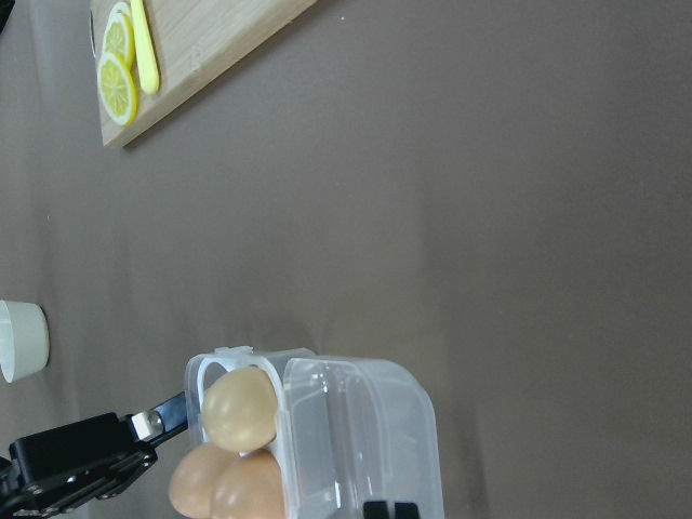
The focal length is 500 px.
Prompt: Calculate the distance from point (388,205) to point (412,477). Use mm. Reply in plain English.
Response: It comes to 124 mm.

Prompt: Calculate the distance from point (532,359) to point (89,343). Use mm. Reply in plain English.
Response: It comes to 543 mm.

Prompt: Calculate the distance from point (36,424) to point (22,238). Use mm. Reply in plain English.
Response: It comes to 301 mm.

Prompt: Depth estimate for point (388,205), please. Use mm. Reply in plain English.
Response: About 246 mm.

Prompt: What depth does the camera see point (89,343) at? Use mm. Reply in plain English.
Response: Roughly 585 mm from the viewpoint.

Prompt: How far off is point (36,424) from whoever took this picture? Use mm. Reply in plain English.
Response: It's about 803 mm away.

